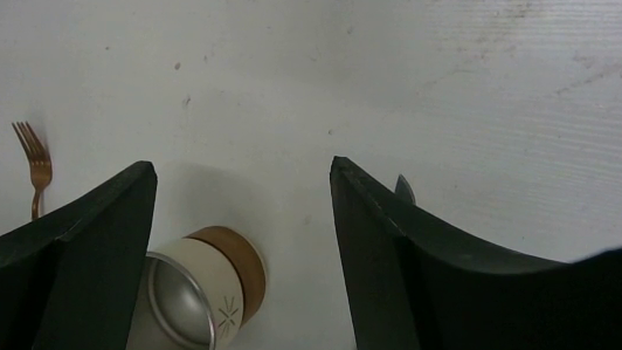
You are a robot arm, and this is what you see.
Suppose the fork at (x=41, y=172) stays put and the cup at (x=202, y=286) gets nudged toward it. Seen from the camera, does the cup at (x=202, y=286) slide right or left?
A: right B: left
B
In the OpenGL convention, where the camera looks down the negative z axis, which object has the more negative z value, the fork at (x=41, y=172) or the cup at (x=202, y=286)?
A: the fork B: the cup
A
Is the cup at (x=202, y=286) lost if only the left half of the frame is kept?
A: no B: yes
A
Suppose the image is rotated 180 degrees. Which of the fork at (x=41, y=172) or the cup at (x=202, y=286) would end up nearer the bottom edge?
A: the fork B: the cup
A
